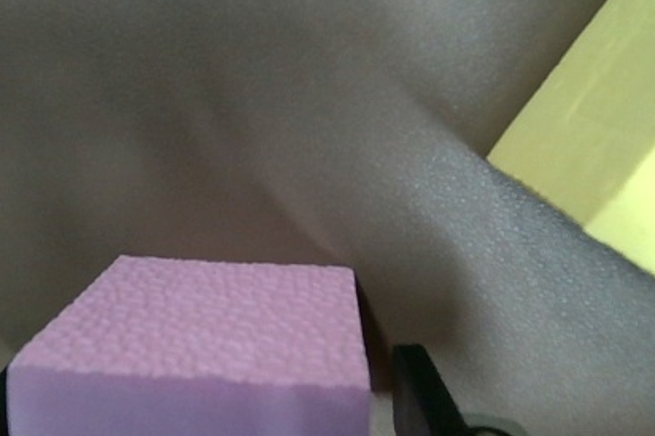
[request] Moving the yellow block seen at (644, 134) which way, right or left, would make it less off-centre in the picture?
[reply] left
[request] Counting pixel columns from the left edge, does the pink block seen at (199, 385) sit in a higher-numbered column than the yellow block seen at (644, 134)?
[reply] no
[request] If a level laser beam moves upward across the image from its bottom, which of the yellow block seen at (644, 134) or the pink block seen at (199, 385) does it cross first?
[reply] the pink block
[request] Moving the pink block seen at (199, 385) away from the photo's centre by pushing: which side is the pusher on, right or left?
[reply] right
